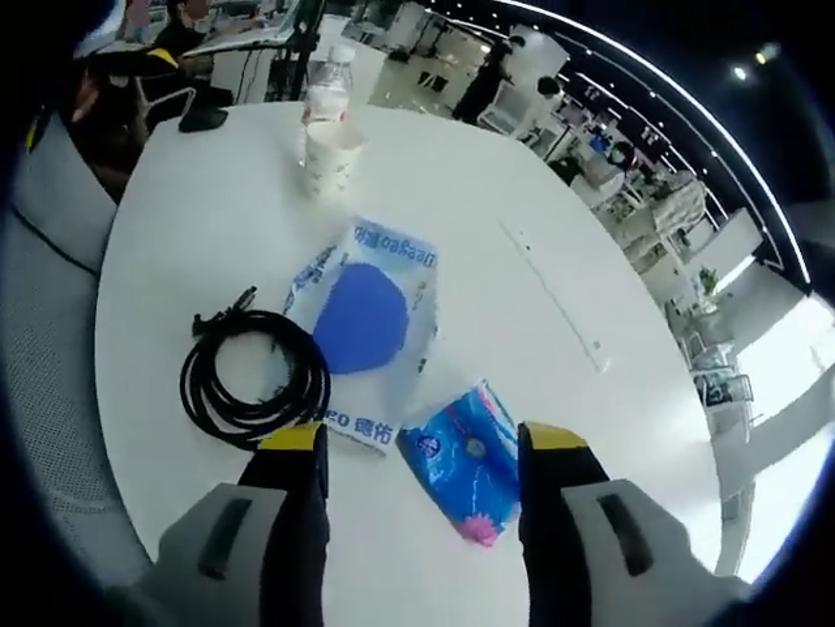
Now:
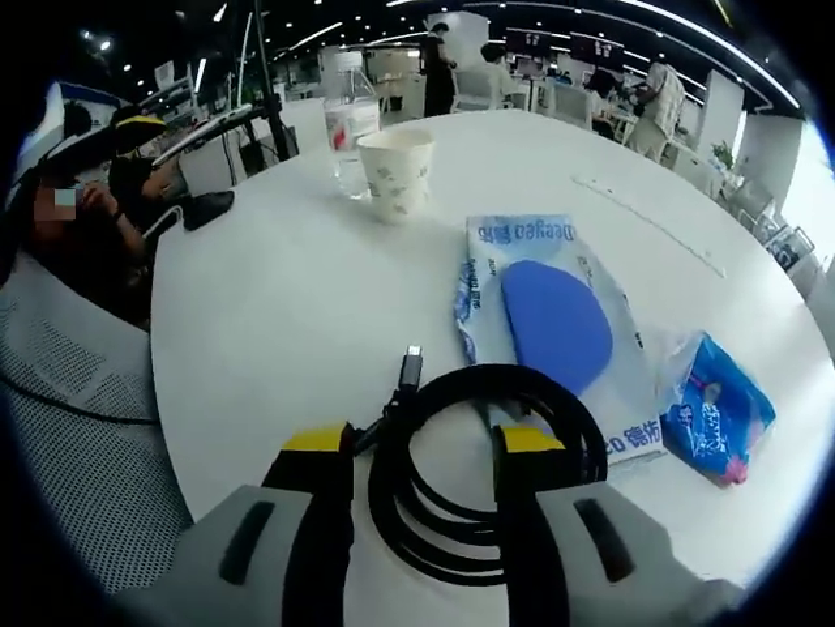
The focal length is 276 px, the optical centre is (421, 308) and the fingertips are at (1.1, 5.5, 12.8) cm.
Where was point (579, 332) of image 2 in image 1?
[371, 333]
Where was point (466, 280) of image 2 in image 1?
[320, 260]
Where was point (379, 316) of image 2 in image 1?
[254, 259]
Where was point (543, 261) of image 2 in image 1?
[386, 272]
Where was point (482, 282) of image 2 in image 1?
[328, 266]
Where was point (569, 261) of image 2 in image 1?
[410, 281]
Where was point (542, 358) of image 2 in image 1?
[328, 335]
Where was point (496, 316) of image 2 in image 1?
[322, 294]
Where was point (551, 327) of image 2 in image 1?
[351, 319]
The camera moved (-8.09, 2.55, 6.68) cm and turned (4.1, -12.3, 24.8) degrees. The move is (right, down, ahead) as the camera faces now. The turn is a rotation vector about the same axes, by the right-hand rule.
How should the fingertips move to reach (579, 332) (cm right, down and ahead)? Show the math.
Same point in image 1: (371, 333)
Lens distortion: too large to triangulate
Depth ≈ 15.8 cm
Right of the camera ≈ 10.3 cm
Down from the camera ≈ 1.6 cm
Offset = (right, down, depth) - fingertips = (10.3, 1.6, 15.8) - (1.1, 5.5, 12.8) = (9.2, -3.9, 3.0) cm
Between the fingers? no
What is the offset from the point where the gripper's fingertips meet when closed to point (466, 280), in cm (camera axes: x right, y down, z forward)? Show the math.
Same point in image 1: (320, 260)
Lens distortion: too large to triangulate
Depth ≈ 19.8 cm
Right of the camera = (x - centre x) * depth / focal length = (466 - 421) * 19.8 / 276 = 3.2 cm
Down from the camera = (y - centre y) * depth / focal length = (280 - 308) * 19.8 / 276 = -2.0 cm
Offset = (right, down, depth) - fingertips = (3.2, -2.0, 19.8) - (1.1, 5.5, 12.8) = (2.1, -7.5, 7.0) cm
Between the fingers? no
